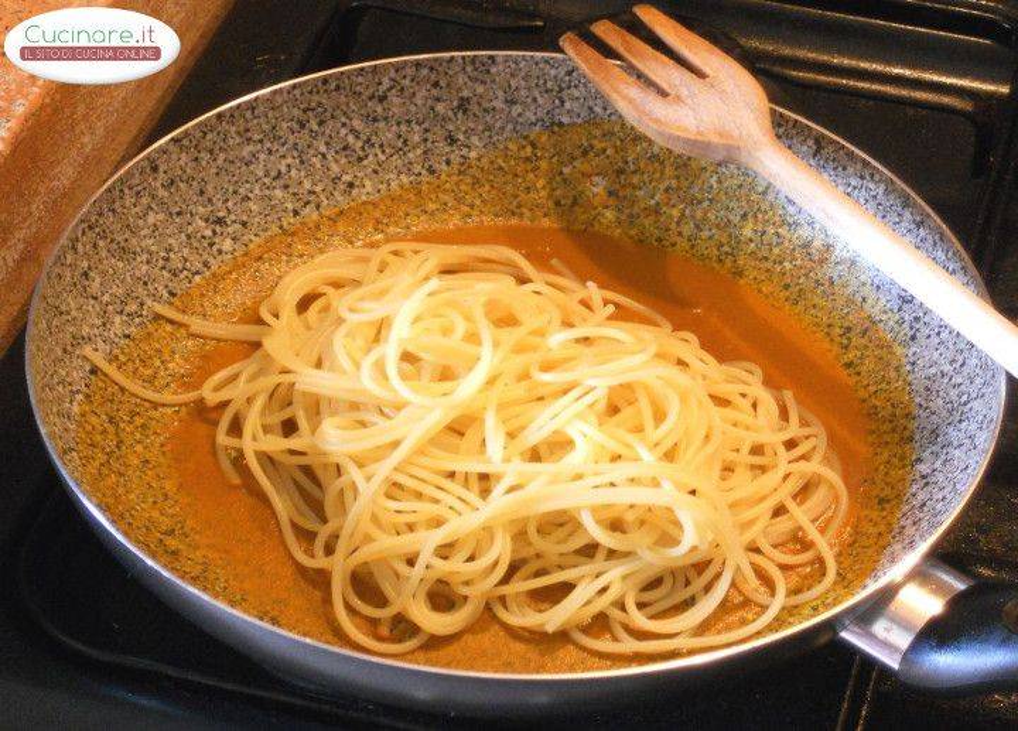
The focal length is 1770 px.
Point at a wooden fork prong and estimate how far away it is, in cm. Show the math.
Location: (645, 58)
Endpoints: (591, 24), (687, 86)
Apparent size = sqrt((687 - 591)^2 + (86 - 24)^2) = 114 px
Physical size ≈ 3.8 cm
Depth = focal length * physical size / apparent size = 1770 * 3.8 / 114 = 59.0 cm
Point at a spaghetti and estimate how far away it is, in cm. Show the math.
Location: (516, 457)
Endpoints: (92, 355), (833, 536)
Apparent size = sqrt((833 - 92)^2 + (536 - 355)^2) = 763 px
Physical size ≈ 23.0 cm
Depth = focal length * physical size / apparent size = 1770 * 23.0 / 763 = 53.4 cm
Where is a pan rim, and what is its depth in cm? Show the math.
Location: (455, 673)
Endpoints: (24, 369), (957, 518)
Apparent size = sqrt((957 - 24)^2 + (518 - 369)^2) = 945 px
Physical size ≈ 24.4 cm
Depth = focal length * physical size / apparent size = 1770 * 24.4 / 945 = 45.7 cm
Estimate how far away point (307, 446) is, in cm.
53.6
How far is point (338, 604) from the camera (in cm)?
50.5
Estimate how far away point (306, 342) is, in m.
0.57
